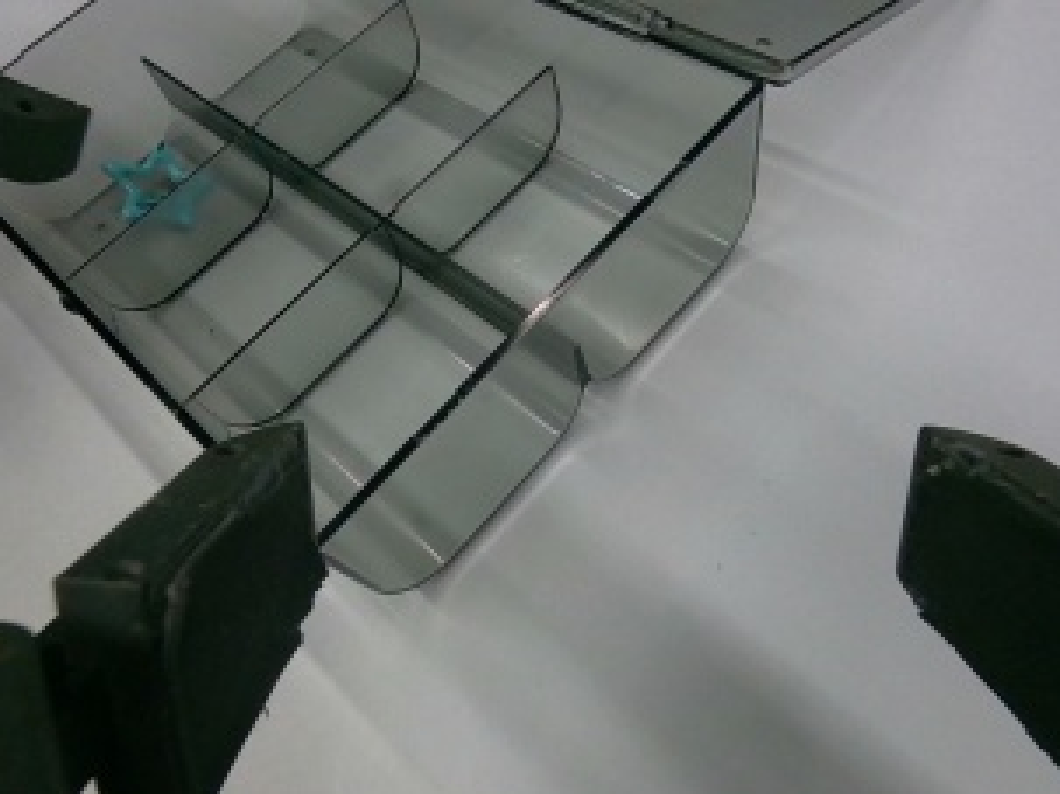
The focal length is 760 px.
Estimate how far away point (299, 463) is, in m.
0.086
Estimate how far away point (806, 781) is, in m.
0.131
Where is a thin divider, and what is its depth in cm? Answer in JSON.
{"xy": [337, 309], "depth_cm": 18.3}
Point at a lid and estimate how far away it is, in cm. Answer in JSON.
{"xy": [760, 36], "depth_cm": 16.4}
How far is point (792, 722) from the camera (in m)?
0.135
